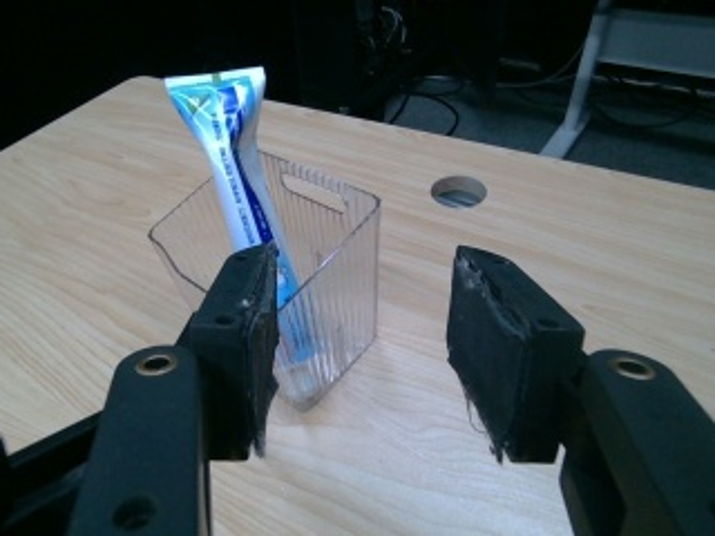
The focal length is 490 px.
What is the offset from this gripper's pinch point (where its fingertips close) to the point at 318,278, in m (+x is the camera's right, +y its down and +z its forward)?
(-0.021, -0.002, 0.125)

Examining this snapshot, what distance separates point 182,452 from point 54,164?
620 mm

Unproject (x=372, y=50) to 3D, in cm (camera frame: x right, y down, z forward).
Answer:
(4.9, -77.5, 172.9)

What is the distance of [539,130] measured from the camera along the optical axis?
65.39 inches

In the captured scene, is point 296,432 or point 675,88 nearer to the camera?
point 296,432

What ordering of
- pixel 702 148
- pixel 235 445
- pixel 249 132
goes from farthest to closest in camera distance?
pixel 702 148, pixel 249 132, pixel 235 445

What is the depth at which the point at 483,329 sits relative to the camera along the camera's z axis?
89 millimetres

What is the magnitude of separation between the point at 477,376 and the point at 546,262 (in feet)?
1.028

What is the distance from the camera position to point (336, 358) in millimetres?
300

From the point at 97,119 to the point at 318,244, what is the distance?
47.4 cm

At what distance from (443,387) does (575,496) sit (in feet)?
0.800

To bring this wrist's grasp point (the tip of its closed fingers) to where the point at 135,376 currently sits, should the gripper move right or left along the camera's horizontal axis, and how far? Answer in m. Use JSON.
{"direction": "left", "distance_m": 0.032}

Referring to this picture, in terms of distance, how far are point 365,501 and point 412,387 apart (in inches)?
2.99

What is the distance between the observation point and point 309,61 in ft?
5.692

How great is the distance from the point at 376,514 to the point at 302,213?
182 mm

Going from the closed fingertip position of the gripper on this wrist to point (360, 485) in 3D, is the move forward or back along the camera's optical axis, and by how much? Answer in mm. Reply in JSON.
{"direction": "forward", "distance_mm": 159}

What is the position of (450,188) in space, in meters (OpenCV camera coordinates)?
(0.088, -0.076, 0.475)

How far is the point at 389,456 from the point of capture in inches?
11.09

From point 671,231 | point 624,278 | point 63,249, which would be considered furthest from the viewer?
point 63,249

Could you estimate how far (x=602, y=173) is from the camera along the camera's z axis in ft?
1.483

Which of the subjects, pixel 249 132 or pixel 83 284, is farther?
pixel 83 284

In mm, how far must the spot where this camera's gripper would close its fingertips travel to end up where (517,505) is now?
205

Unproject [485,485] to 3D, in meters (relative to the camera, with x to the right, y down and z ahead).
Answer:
(0.069, 0.118, 0.267)

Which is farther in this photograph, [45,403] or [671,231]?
[671,231]

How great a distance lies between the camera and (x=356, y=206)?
27.6cm

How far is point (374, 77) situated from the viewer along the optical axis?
1.784 meters

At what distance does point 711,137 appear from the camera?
1.587 metres
